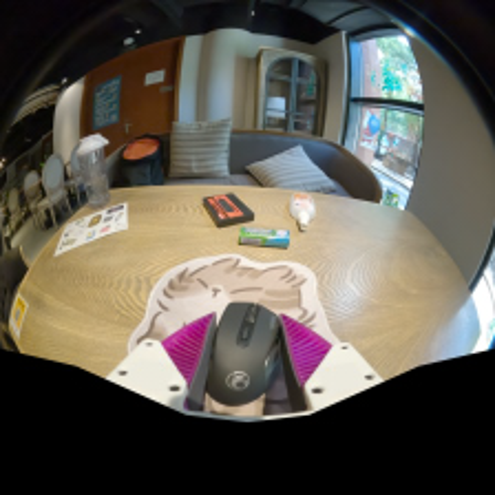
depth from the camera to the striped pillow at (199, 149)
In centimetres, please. 116.8
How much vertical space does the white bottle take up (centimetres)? 2.4
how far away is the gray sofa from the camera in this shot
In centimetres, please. 112.9
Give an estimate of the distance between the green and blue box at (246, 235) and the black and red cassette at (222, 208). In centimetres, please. 10.9
